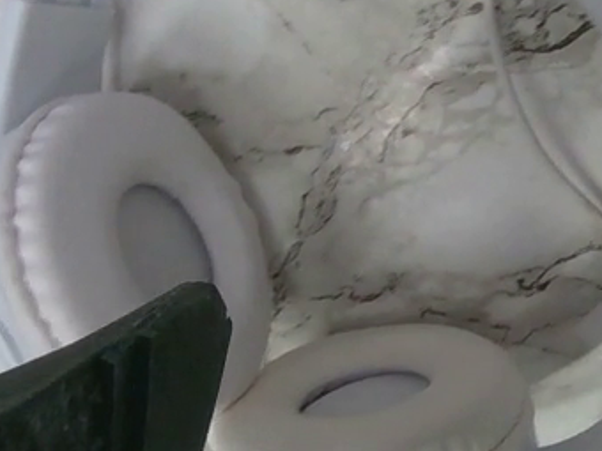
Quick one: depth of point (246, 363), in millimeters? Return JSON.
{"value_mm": 226}
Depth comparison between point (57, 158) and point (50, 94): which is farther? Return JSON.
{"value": "point (50, 94)"}
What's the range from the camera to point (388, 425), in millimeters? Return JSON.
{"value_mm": 181}
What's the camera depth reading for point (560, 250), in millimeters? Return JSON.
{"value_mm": 207}
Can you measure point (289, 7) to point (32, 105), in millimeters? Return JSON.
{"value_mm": 74}
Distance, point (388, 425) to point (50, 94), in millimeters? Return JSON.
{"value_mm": 131}
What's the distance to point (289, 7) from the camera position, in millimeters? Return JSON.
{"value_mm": 213}
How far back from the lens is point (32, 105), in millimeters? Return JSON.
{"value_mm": 226}
